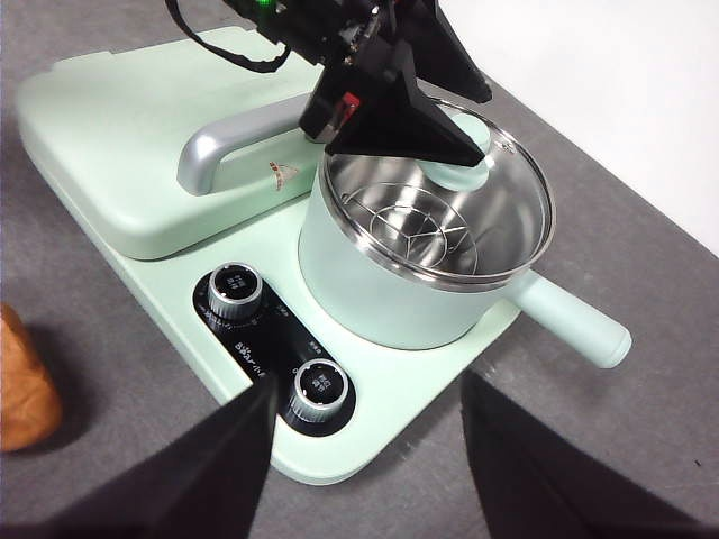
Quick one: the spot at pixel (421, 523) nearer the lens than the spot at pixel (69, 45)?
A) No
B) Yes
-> B
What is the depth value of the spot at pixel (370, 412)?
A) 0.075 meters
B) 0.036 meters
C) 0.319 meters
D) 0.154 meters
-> C
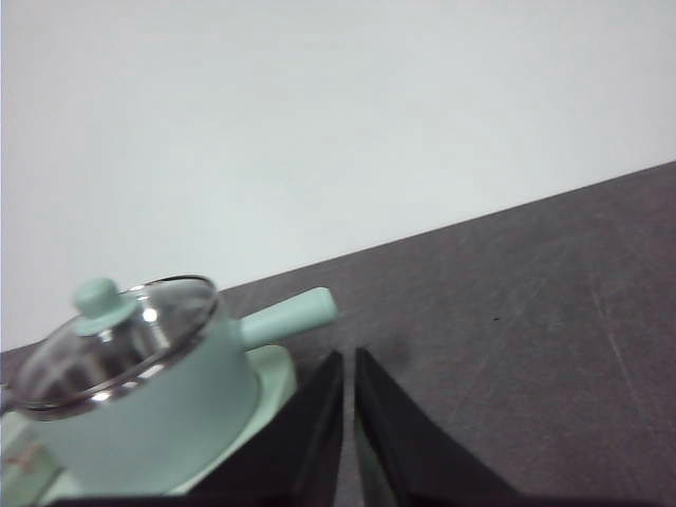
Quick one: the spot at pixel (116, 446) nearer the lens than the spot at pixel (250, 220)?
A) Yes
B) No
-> A
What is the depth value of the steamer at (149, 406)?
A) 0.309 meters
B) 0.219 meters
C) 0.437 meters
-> A
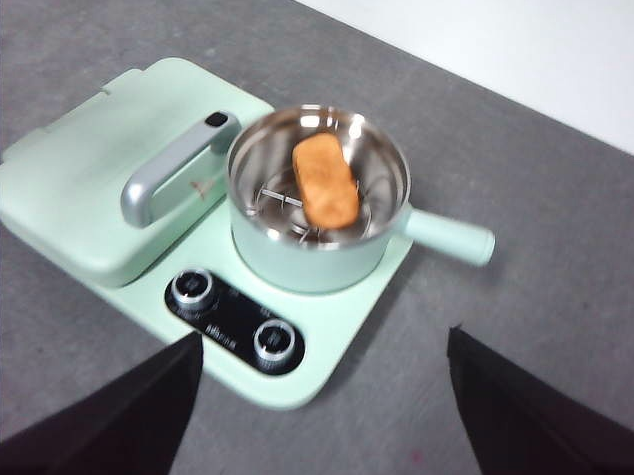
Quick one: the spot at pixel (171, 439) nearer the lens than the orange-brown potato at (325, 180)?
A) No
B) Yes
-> B
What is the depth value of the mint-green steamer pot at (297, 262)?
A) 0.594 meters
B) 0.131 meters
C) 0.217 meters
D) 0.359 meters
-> D
